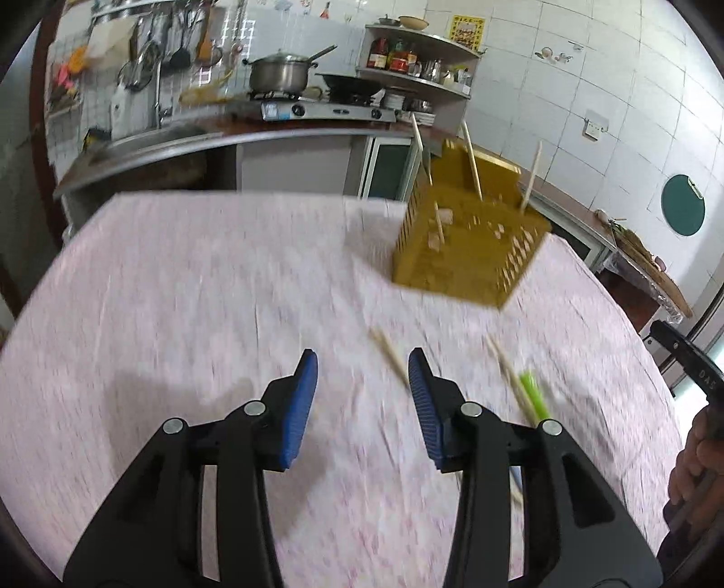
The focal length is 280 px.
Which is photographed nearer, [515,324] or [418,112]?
[515,324]

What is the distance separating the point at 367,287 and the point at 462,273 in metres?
0.109

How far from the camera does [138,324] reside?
0.200 meters

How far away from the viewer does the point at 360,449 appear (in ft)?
0.585

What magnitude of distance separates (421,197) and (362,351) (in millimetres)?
159

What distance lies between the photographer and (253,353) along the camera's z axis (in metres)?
0.216

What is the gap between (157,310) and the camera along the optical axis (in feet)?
0.713

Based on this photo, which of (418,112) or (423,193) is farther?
(418,112)

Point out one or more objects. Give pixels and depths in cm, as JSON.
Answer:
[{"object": "pink-clothed worktop", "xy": [204, 294], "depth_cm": 24.7}, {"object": "yellow slatted utensil basket", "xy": [471, 253], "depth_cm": 28.6}, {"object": "bright green utensil", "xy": [534, 394], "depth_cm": 22.6}]

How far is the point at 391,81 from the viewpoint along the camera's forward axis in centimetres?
145.8

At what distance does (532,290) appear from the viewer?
0.380 m

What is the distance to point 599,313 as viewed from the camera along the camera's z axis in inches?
14.97

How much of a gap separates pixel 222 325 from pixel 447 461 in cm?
22.1

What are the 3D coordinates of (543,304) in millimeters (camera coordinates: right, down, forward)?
(275, 23, 359)

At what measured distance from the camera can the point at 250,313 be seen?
245 mm

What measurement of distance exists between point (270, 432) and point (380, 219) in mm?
395

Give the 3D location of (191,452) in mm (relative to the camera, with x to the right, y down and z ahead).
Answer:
(-50, 48, 61)

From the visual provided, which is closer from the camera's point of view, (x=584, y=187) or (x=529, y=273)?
(x=529, y=273)
